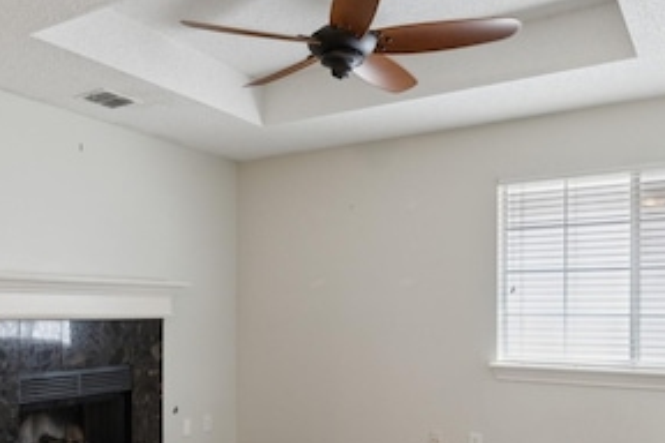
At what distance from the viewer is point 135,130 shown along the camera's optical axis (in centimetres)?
481

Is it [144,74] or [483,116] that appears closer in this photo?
[144,74]

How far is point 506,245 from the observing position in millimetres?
4782

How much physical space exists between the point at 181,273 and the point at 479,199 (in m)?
2.12

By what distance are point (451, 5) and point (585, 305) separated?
202 centimetres

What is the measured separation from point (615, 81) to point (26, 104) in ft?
10.5

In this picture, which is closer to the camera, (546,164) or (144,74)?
(144,74)

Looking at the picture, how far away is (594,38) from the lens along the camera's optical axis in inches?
148

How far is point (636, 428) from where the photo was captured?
4234mm

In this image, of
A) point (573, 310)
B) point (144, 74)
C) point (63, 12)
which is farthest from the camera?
point (573, 310)

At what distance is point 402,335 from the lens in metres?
4.98

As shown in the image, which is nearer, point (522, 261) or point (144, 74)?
point (144, 74)

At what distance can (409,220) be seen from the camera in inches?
199

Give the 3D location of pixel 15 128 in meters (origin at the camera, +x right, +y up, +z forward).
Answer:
(-1.81, 0.53, 3.96)

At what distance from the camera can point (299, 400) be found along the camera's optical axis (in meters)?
5.34

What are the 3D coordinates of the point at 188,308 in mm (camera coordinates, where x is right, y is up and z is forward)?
(-1081, -647, 5204)

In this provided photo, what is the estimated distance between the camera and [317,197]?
543cm

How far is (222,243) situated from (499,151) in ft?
7.07

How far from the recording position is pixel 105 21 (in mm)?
3538

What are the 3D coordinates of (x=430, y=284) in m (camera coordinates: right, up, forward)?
(0.64, -0.44, 4.93)

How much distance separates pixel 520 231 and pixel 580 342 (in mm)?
772

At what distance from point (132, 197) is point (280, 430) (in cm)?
211

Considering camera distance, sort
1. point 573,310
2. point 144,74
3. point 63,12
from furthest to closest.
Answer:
point 573,310 → point 144,74 → point 63,12
